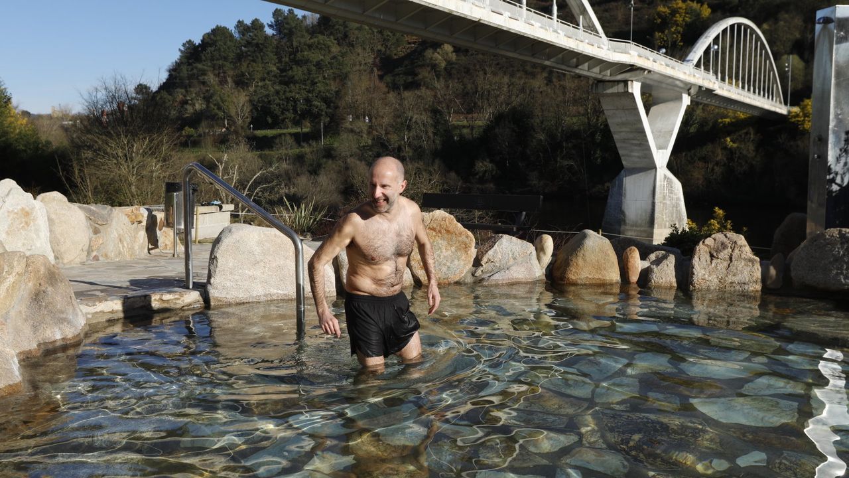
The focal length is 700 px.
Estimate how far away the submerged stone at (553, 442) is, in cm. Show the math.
Edges: (521, 441), (577, 441)
True size ≈ 29.8 cm
Size in the image = 577 - 521 = 56 px
Distance = focal length × true size / size in the image = 700 × 29.8 / 56 = 372.5 cm
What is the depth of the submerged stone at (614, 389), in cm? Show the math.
Edges: (593, 398), (639, 383)
True size ≈ 32.1 cm
Size in the image = √((639 - 593)² + (398 - 383)²) = 48 px
Distance = focal length × true size / size in the image = 700 × 32.1 / 48 = 468.1 cm
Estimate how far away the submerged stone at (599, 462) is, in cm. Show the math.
Edges: (564, 456), (627, 472)
True size ≈ 32.5 cm
Size in the image = √((627 - 564)² + (472 - 456)²) = 65 px
Distance = focal length × true size / size in the image = 700 × 32.5 / 65 = 350.0 cm
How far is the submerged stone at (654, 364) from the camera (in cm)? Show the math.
Edges: (626, 372), (675, 368)
True size ≈ 37.4 cm
Size in the image = √((675 - 626)² + (372 - 368)²) = 49 px
Distance = focal length × true size / size in the image = 700 × 37.4 / 49 = 534.3 cm
